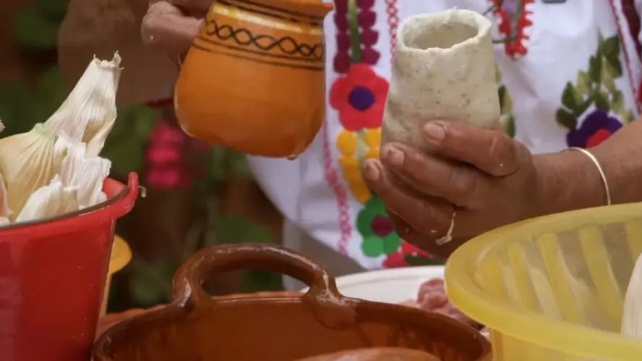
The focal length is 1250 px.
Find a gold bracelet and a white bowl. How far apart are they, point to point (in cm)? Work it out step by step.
Gold bracelet: pixel (598, 168), depth: about 96.3 cm
White bowl: pixel (388, 283), depth: about 91.5 cm
Offset across the image: about 18.2 cm
Depth offset = 96.3 - 91.5 = 4.8 cm
Distance = sqrt(offset across the image^2 + depth offset^2) = sqrt(18.2^2 + 4.8^2) = 18.8 cm
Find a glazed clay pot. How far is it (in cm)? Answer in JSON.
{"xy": [255, 71], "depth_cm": 72.2}
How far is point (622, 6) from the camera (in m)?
1.184
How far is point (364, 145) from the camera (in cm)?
116.3
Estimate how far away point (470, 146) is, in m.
0.782
